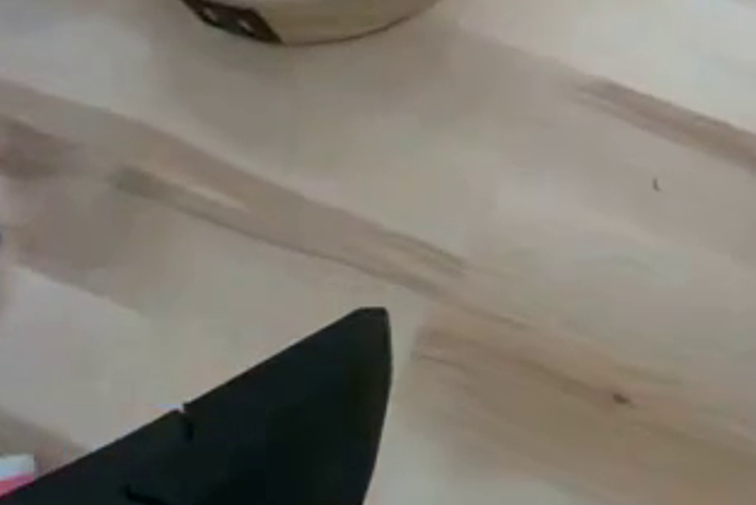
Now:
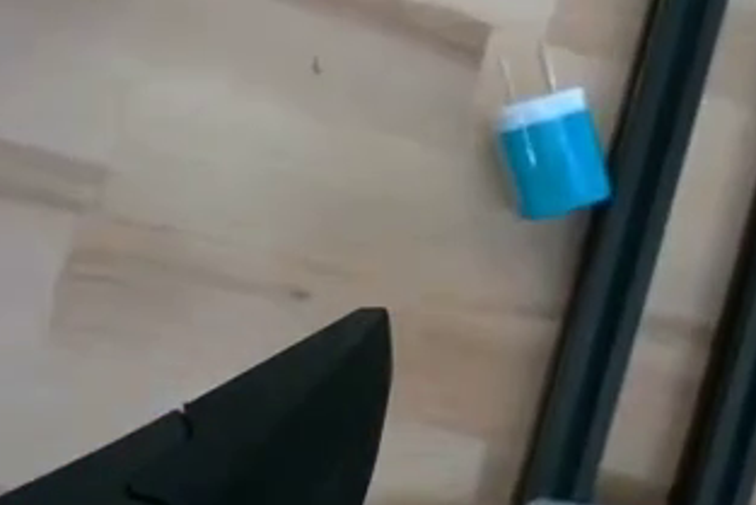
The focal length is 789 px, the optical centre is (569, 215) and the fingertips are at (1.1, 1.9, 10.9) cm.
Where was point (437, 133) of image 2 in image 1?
out of view
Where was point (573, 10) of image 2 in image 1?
out of view
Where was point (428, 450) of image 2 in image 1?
out of view
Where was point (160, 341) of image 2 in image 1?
[484, 428]
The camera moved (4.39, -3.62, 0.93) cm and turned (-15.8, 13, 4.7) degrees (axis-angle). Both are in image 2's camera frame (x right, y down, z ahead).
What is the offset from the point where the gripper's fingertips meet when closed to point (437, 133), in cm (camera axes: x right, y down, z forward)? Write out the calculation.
In image 1: out of view, so can't triangulate
Depth by eye ≈ 25.1 cm
Right of the camera = (x - centre x) · depth / focal length = (437 - 569) · 25.1 / 789 = -4.2 cm
Down from the camera = (y - centre y) · depth / focal length = (133 - 215) · 25.1 / 789 = -2.6 cm
Offset = (right, down, depth) - fingertips = (-4.2, -2.6, 25.1) - (1.1, 1.9, 10.9) = (-5.3, -4.5, 14.2) cm
Would the fingertips close on that exact spot? no
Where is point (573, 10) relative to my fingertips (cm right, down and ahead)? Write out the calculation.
In image 1: out of view, so can't triangulate
Depth by eye ≈ 25.7 cm
Right of the camera = (x - centre x) · depth / focal length = (573 - 569) · 25.7 / 789 = 0.1 cm
Down from the camera = (y - centre y) · depth / focal length = (10 - 215) · 25.7 / 789 = -6.7 cm
Offset = (right, down, depth) - fingertips = (0.1, -6.7, 25.7) - (1.1, 1.9, 10.9) = (-1.0, -8.6, 14.8) cm
Would the fingertips close on that exact spot? no
